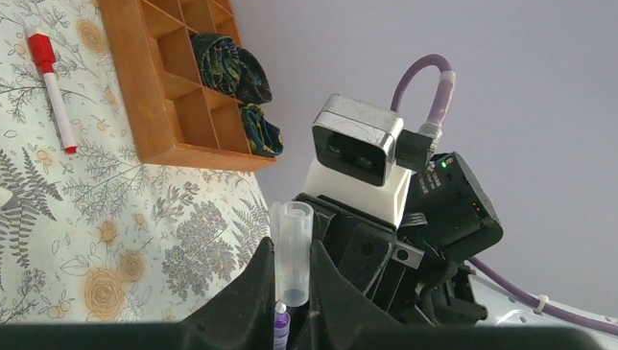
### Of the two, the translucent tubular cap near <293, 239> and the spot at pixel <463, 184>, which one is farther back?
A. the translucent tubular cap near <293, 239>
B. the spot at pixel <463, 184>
B.

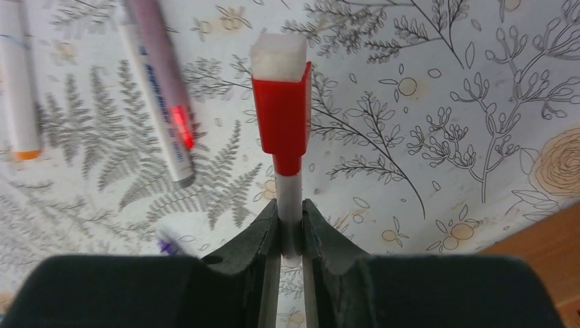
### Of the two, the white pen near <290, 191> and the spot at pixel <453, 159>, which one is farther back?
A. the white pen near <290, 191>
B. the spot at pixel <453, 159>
B.

